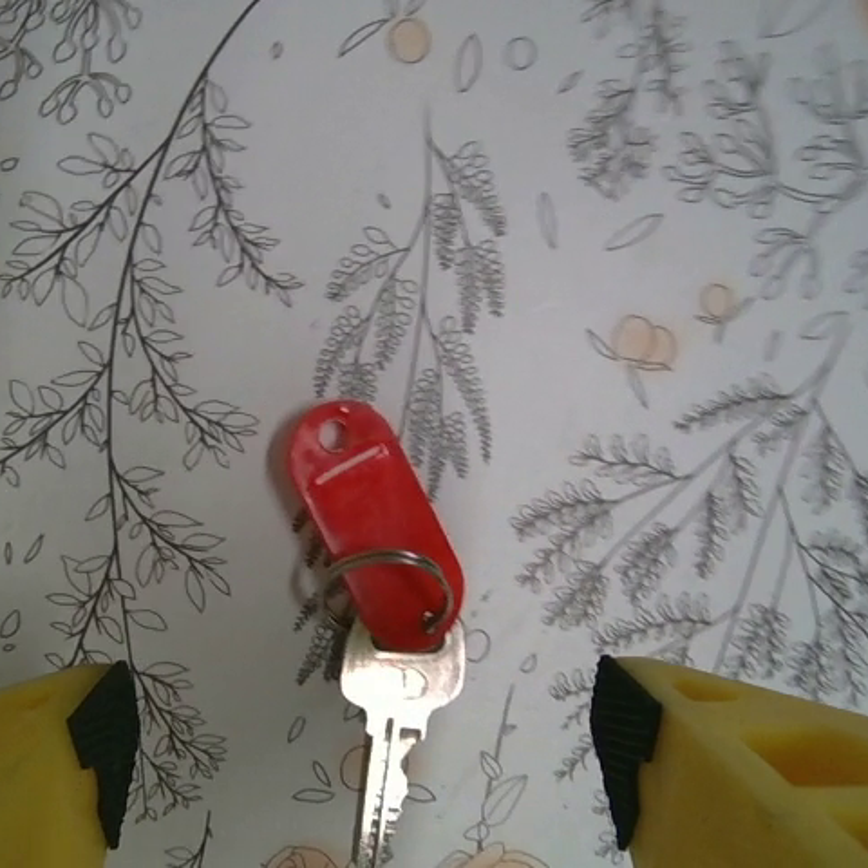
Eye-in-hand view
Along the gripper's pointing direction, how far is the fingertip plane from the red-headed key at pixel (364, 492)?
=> 0.042m
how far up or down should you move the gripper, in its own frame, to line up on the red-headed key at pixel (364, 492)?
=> 0.006m up
